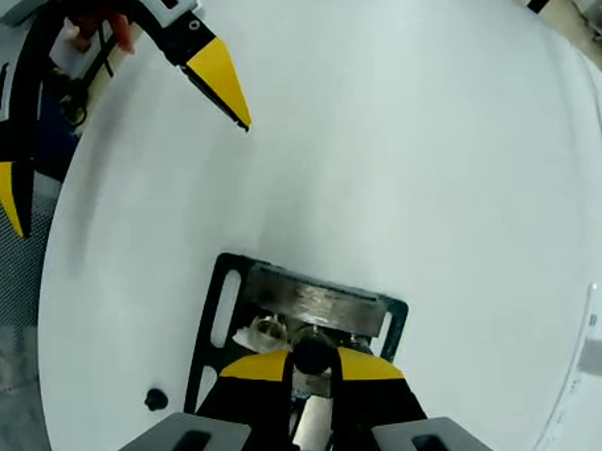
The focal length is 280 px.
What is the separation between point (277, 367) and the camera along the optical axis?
0.090m

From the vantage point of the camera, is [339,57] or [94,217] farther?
[339,57]

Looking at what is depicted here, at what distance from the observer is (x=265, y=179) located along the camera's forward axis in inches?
7.70

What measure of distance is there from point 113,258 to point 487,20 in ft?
1.620

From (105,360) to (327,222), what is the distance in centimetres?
21.8

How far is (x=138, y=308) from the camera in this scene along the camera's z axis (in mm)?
181

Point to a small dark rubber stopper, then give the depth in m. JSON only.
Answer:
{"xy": [314, 355], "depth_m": 0.117}

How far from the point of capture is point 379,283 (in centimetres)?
18.7

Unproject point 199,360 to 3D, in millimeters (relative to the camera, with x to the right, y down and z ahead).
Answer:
(-72, 96, 174)

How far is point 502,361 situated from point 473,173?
16.9 cm

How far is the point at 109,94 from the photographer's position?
206mm

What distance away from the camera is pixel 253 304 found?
0.469 ft

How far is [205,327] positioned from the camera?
177 millimetres

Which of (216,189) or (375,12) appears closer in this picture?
(216,189)

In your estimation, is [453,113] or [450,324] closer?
[450,324]

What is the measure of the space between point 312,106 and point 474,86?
6.57 inches

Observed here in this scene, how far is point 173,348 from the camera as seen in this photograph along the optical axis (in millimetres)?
178

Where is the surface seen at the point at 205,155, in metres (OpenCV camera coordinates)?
(-0.072, -0.052, 0.197)
